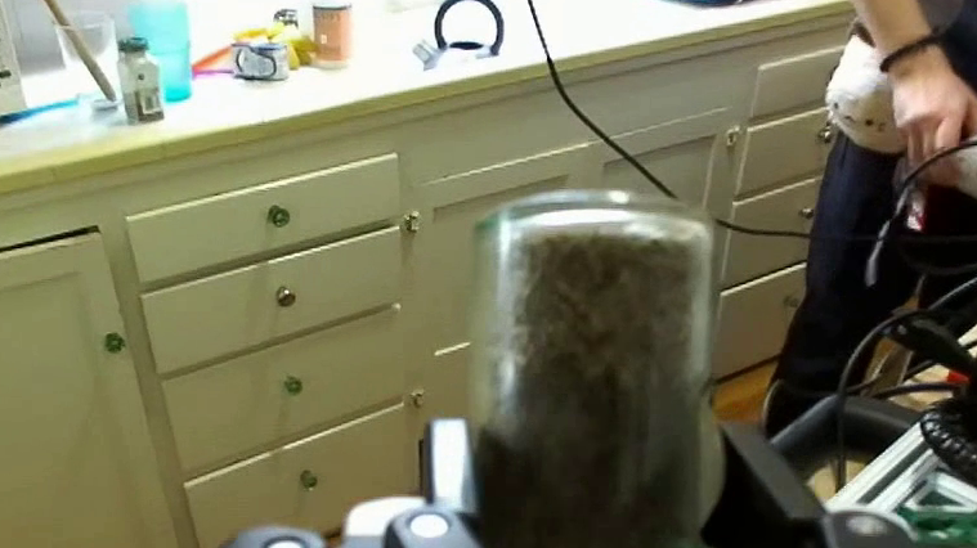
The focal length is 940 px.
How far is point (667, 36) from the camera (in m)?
1.66
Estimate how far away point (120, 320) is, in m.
1.45
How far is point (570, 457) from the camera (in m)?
0.16
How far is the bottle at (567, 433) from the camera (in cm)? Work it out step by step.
Actual size ≈ 4.3 cm
Endpoints: (469, 433), (717, 433)
Apparent size = 717 - 469 = 248 px
Depth = focal length × actual size / apparent size = 940 × 4.3 / 248 = 16.3 cm
